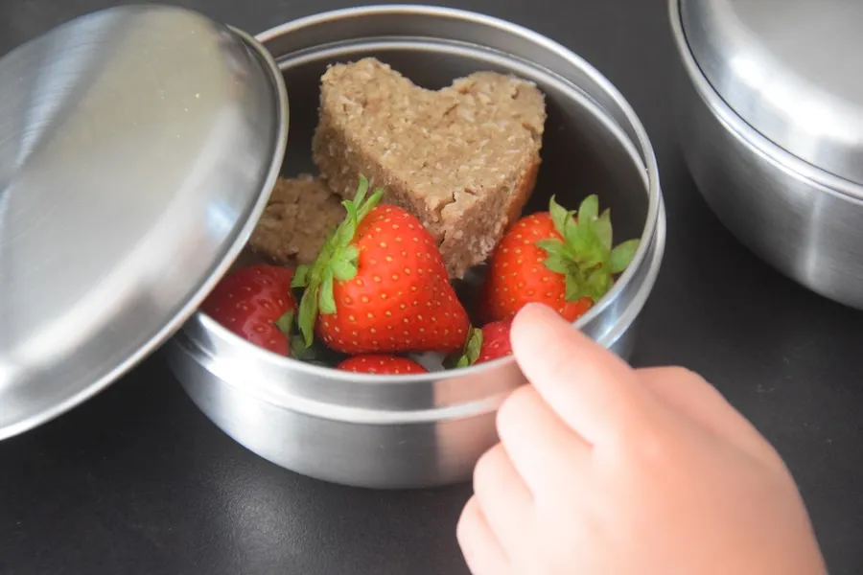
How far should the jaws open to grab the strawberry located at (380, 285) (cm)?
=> Roughly 3.7 centimeters.
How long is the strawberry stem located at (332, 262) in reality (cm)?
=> Approximately 4.2 centimeters.
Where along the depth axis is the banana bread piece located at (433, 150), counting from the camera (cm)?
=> The camera is 36.9 centimeters from the banana bread piece located at (433, 150).
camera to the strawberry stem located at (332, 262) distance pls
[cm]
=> It's 32.4 centimeters away.
